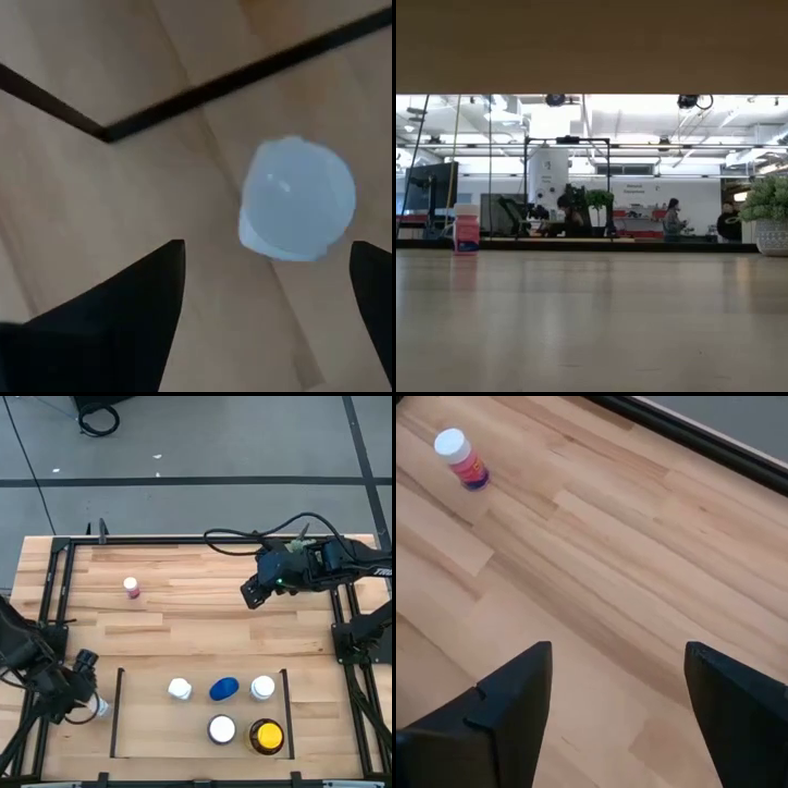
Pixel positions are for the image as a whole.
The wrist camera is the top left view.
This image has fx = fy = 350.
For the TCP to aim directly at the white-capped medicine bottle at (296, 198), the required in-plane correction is 8 mm right and 15 mm up.
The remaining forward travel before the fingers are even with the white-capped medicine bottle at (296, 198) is 16 mm.
